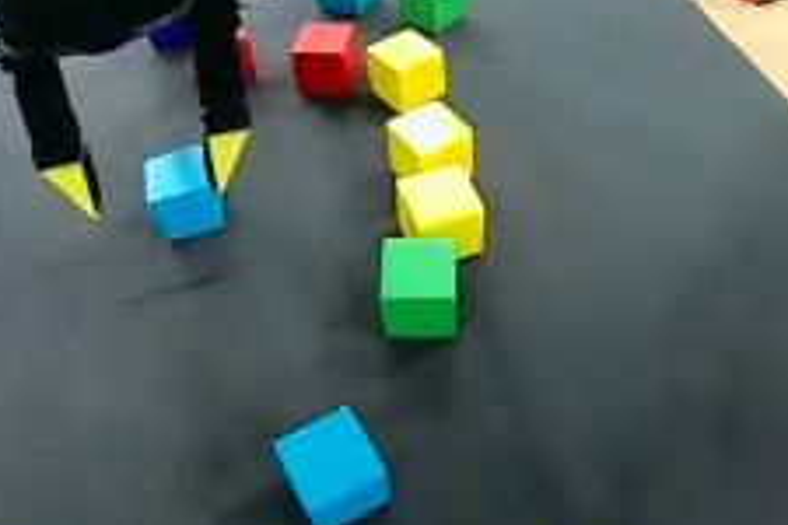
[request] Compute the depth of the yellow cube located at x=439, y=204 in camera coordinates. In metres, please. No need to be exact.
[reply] 0.31 metres
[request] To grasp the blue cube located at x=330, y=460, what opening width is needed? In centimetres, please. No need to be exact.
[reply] 3 centimetres
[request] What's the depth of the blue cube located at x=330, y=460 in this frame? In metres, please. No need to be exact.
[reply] 0.25 metres
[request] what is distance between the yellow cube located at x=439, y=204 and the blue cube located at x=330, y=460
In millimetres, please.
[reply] 122 millimetres
